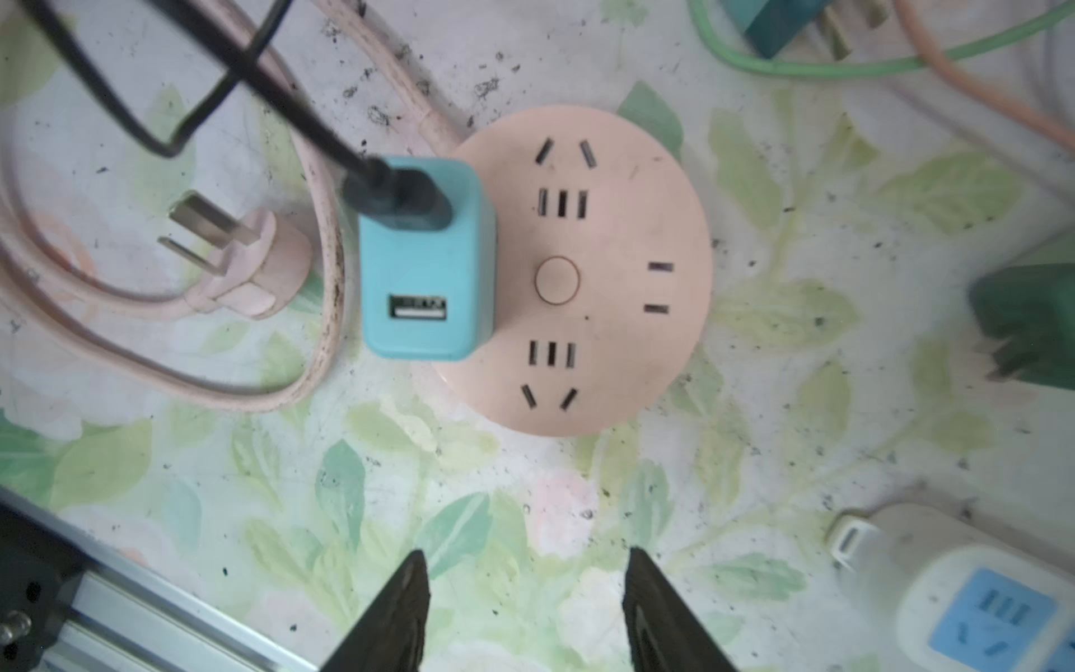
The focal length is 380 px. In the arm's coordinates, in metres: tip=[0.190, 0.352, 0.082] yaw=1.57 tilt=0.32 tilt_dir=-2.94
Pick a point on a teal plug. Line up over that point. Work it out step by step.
Teal plug: at (421, 262)
Going straight down, the gripper lands at: (533, 453)
Gap right in the picture ≈ -0.021 m
Gap up in the picture ≈ 0.070 m
Picture right, in the arm's axes = (cos(yaw), sin(yaw)) = (cos(1.57), sin(1.57)) = (0.001, 1.000)
Picture up, in the arm's axes = (-sin(yaw), cos(yaw)) = (-1.000, 0.001)
Move = gap right × picture right + gap up × picture up = -0.021 × (0.001, 1.000) + 0.070 × (-1.000, 0.001) = (-0.070, -0.021) m
Goal = tip + move = (0.190, 0.352) + (-0.070, -0.021) = (0.120, 0.331) m
Distance to move = √((-0.070)² + (-0.021)²) = 0.073 m
Lined up to begin with (within 0.02 m)? 0.073 ≥ 0.02, so no
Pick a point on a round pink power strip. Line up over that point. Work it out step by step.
Round pink power strip: at (611, 262)
Going straight down, the gripper lands at: (533, 453)
Gap right in the picture ≈ 0.026 m
Gap up in the picture ≈ 0.073 m
Picture right, in the arm's axes = (cos(yaw), sin(yaw)) = (cos(1.57), sin(1.57)) = (0.001, 1.000)
Picture up, in the arm's axes = (-sin(yaw), cos(yaw)) = (-1.000, 0.001)
Move = gap right × picture right + gap up × picture up = 0.026 × (0.001, 1.000) + 0.073 × (-1.000, 0.001) = (-0.073, 0.026) m
Goal = tip + move = (0.190, 0.352) + (-0.073, 0.026) = (0.117, 0.378) m
Distance to move = √((-0.073)² + 0.026²) = 0.077 m
Lined up to begin with (within 0.02 m)? 0.077 ≥ 0.02, so no
